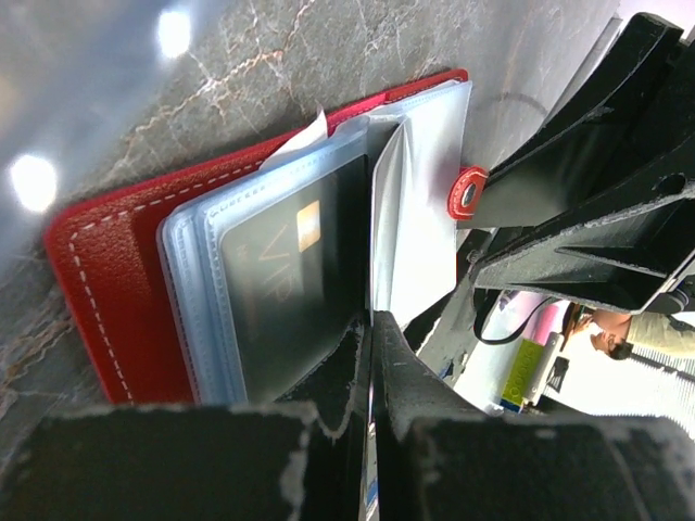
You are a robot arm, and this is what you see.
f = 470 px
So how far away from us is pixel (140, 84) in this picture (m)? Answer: 0.08 m
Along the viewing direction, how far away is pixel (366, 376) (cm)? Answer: 9 cm
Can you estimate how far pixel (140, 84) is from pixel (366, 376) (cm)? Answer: 7 cm
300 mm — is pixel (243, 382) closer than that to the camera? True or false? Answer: True
